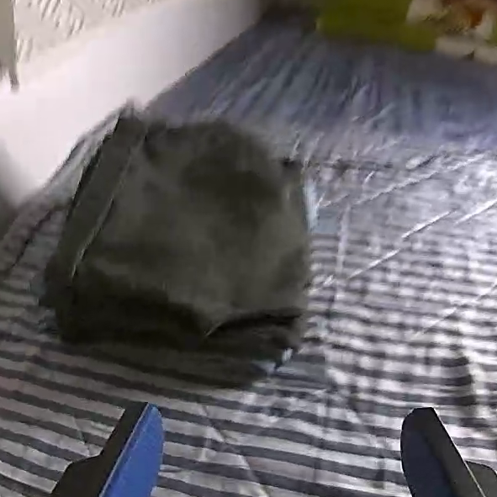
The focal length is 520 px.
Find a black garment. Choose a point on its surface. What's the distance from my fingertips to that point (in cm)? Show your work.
Where the fingertips would meet: at (286, 408), depth ≈ 13.1 cm
Black garment: at (183, 240), depth ≈ 48.5 cm
Forward = object depth - fingertip depth = 48.5 - 13.1 = 35.4 cm
Right of the fingertips ≈ -9.9 cm
Down from the fingertips ≈ -6.7 cm
Straight-line distance = sqrt(forward^2 + right^2 + down^2) = sqrt(35.4^2 + (-9.9)^2 + (-6.7)^2) = 37.4 cm
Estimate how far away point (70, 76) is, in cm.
72.0
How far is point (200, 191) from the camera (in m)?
0.53
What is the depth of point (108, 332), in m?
0.45
